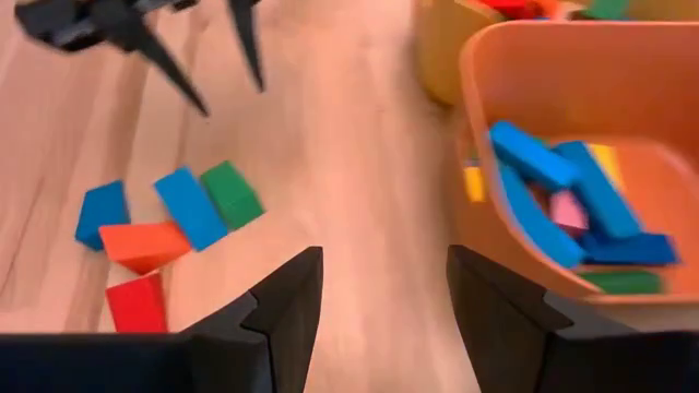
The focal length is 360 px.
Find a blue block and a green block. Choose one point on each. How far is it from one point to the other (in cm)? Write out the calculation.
Blue block: at (182, 194), depth ≈ 28.0 cm
Green block: at (232, 192), depth ≈ 28.4 cm
Gap in the image plane ≈ 3.8 cm
Depth gap = 28.4 − 28.0 = 0.4 cm
Total distance = √(gap in the image plane² + depth gap²) = √(3.8² + 0.4²) = 3.8 cm
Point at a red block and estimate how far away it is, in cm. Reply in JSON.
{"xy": [134, 298], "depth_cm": 24.1}
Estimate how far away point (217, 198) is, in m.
0.282
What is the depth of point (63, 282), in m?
0.263
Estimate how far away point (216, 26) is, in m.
0.404
